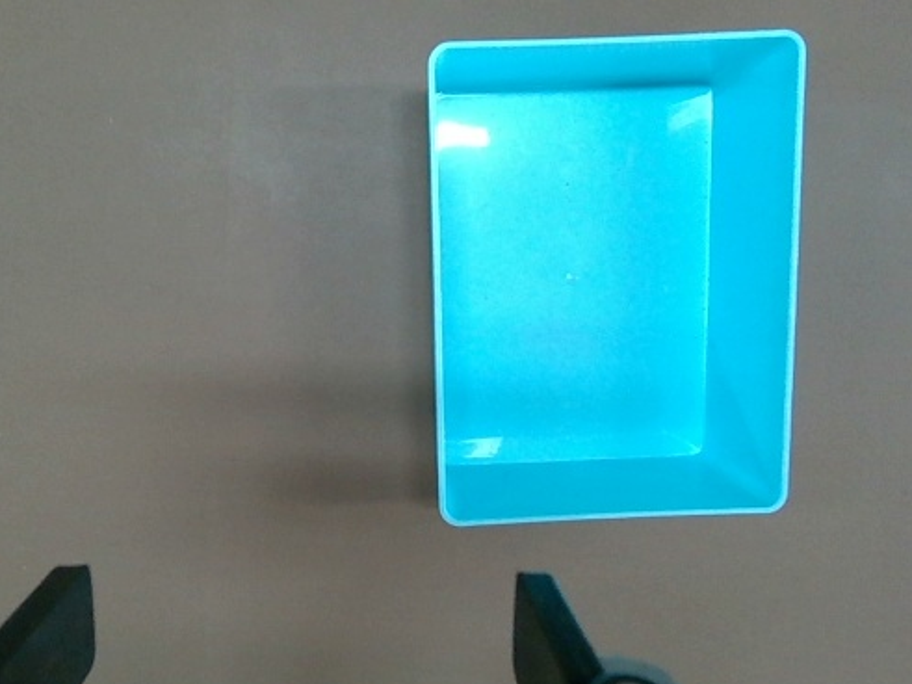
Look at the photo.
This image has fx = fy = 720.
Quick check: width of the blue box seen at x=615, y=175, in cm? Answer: 25.0cm
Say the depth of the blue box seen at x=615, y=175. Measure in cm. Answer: 56.2cm
